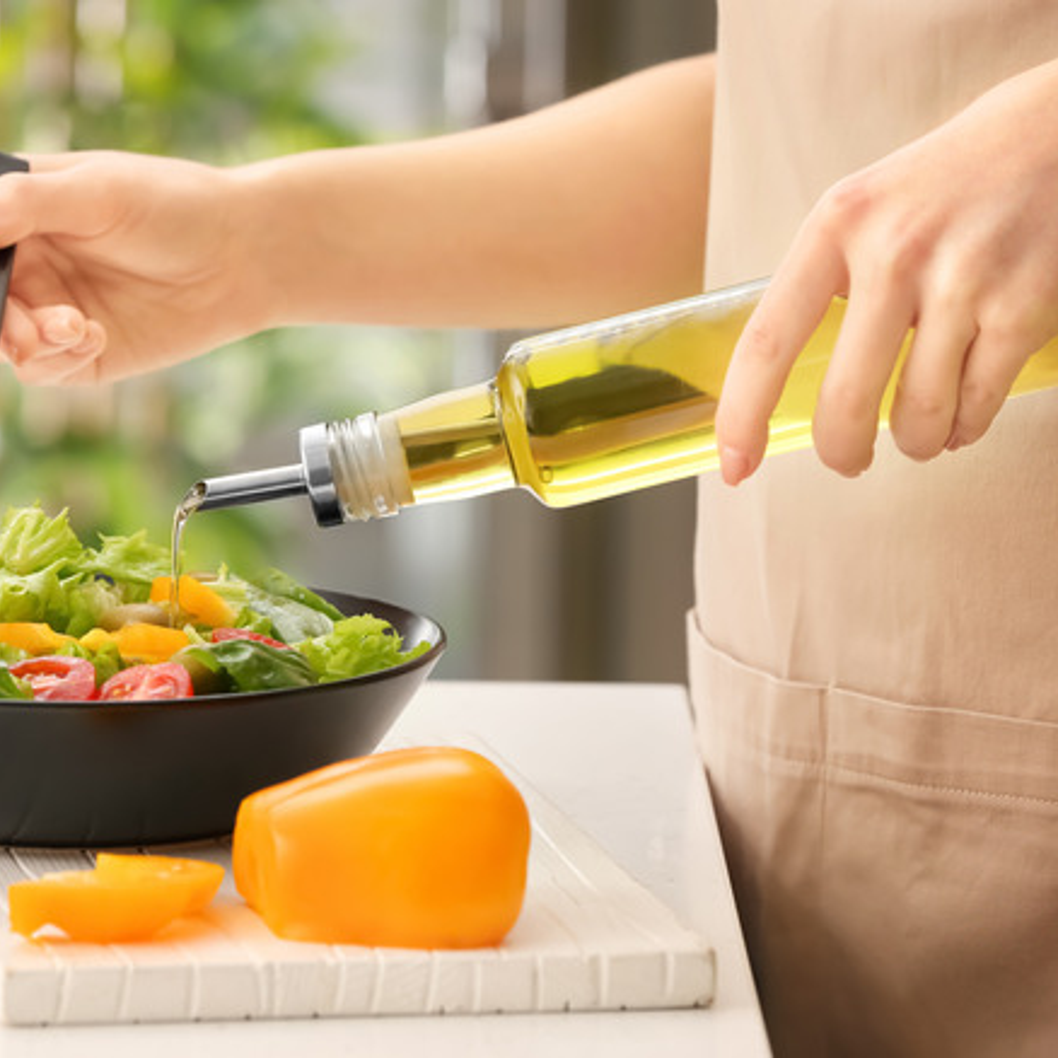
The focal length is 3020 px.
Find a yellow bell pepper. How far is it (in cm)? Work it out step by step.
Position in the image: (387, 851)
Edge pixels: (233, 858), (530, 846)
Size in pixels = sqrt((530 - 233)**2 + (858 - 846)**2) = 297 px
Actual size ~ 8.7 cm
Distance from the camera = focal length * actual size / size in pixels = 3020 * 8.7 / 297 = 88.5 cm
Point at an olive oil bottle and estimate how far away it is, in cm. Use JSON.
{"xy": [593, 411], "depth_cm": 95.7}
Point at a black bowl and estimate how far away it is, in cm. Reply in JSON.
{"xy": [56, 745], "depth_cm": 93.6}
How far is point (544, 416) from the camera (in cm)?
96.0
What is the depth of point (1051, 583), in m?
1.034
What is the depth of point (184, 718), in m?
0.938
